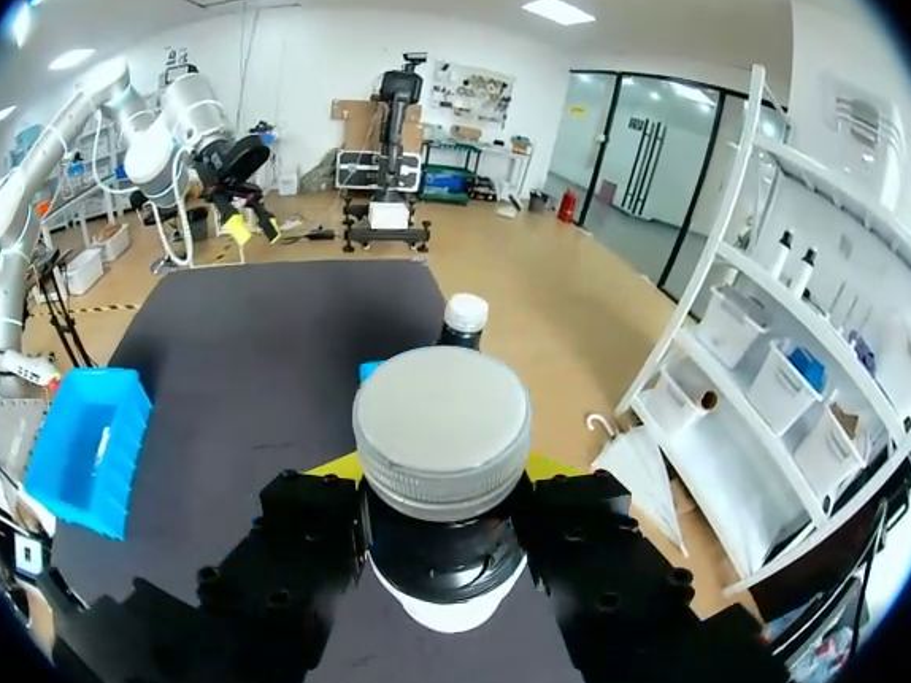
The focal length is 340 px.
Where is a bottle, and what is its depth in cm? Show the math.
Position in the image: (467, 313)
Edge pixels: (445, 316), (485, 326)
Apparent size = sqrt((485 - 445)**2 + (326 - 316)**2) = 41 px
Physical size ~ 3.8 cm
Distance = focal length * physical size / apparent size = 340 * 3.8 / 41 = 31.5 cm
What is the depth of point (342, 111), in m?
3.10
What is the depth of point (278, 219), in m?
2.72
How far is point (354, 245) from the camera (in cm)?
251.9
